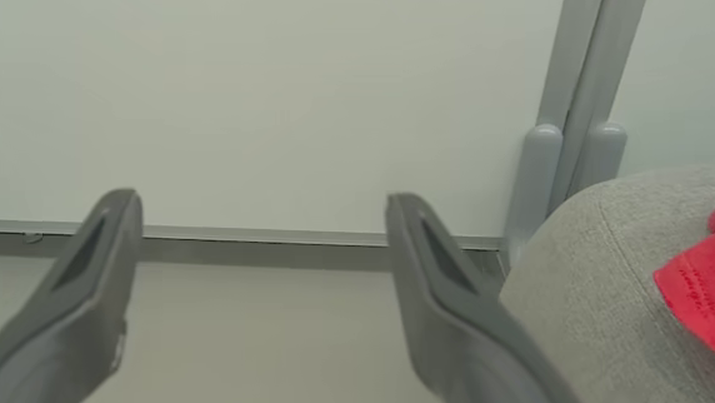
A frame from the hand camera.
> Please report the distance between the lens and the spot at pixel (465, 229).
about 79.1 centimetres
> Which of the spot at pixel (601, 334) and the spot at pixel (179, 114) is at the front, depth-wise?
the spot at pixel (601, 334)
> Depth reading at the spot at pixel (345, 240)?
about 79.4 centimetres
> Camera-to-spot at pixel (329, 311) range?
about 77.8 centimetres
